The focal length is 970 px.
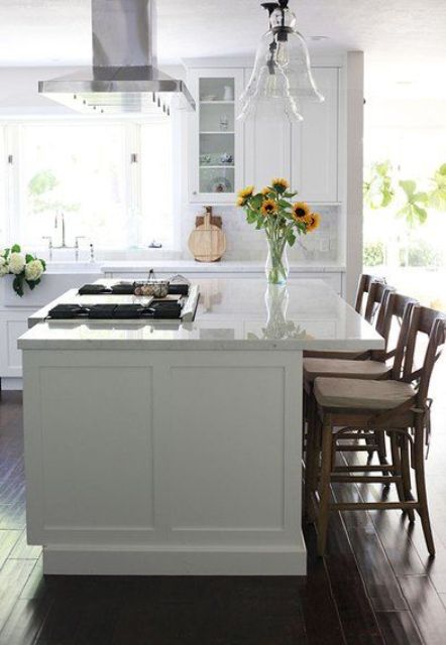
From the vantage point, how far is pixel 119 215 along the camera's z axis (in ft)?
27.0

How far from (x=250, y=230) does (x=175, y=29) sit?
213 centimetres

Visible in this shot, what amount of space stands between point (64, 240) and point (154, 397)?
4.74 m

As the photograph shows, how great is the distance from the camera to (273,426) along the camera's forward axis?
3607mm

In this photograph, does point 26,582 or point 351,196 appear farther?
point 351,196

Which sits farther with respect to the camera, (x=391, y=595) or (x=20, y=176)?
(x=20, y=176)

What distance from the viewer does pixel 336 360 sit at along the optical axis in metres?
4.79

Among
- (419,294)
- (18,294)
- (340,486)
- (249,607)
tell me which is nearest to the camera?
(249,607)

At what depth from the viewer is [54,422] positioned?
11.9ft

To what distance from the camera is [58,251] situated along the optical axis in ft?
26.4

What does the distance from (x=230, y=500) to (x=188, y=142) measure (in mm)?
4335

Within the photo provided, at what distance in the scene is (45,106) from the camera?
7848 mm

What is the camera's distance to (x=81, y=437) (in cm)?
363

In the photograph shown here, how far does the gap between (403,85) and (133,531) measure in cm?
644

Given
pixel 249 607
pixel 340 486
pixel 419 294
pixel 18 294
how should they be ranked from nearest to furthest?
pixel 249 607 < pixel 340 486 < pixel 18 294 < pixel 419 294

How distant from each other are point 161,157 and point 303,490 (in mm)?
4350

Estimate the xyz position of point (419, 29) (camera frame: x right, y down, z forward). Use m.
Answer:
(1.25, -1.87, 6.18)

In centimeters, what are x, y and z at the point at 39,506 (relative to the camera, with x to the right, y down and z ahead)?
(-69, 70, 367)

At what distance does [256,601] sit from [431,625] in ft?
2.00

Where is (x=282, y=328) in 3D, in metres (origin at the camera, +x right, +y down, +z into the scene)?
(0.23, 0.02, 3.79)

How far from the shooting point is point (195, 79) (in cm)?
736

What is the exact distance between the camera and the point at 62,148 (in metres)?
8.20

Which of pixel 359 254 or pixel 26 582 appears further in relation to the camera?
pixel 359 254
